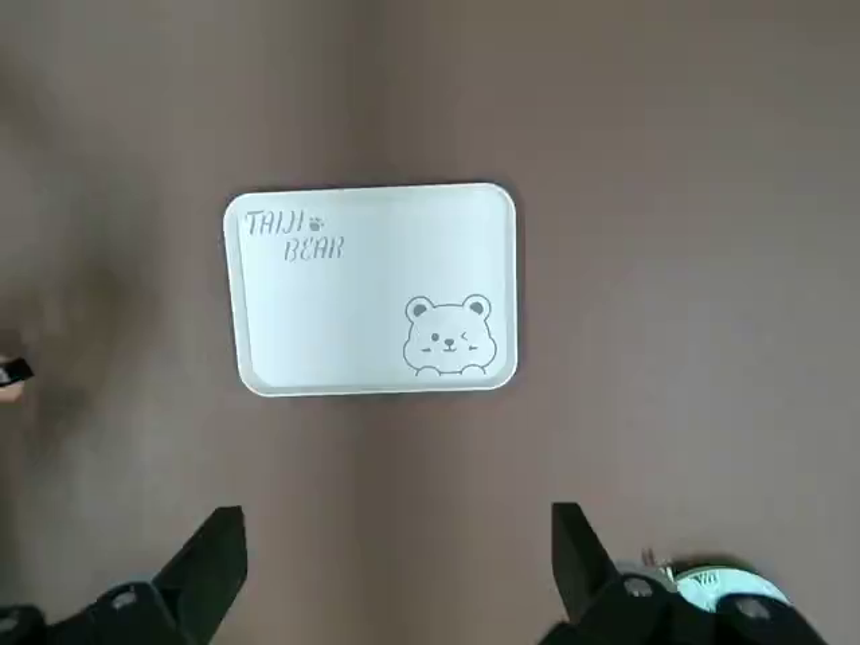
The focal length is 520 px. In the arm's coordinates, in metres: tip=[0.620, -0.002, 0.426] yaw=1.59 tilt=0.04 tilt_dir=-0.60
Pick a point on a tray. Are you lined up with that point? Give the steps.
Tray: pixel (368, 289)
Going straight down, the gripper lands at: (434, 317)
Offset right in the image ≈ -0.070 m
Offset up in the image ≈ 0.030 m
Image right, in the arm's axes = (cos(yaw), sin(yaw)) = (cos(1.59), sin(1.59)) = (-0.019, 1.000)
Image up, in the arm's axes = (-sin(yaw), cos(yaw)) = (-1.000, -0.019)
Move = offset right × image right + offset up × image up = -0.070 × (-0.019, 1.000) + 0.030 × (-1.000, -0.019) = (-0.029, -0.071) m
Goal = tip + move = (0.620, -0.002) + (-0.029, -0.071) = (0.591, -0.073) m
Distance to move = √((-0.029)² + (-0.071)²) = 0.077 m
Lined up (within 0.02 m)? 0.077 ≥ 0.02, so no
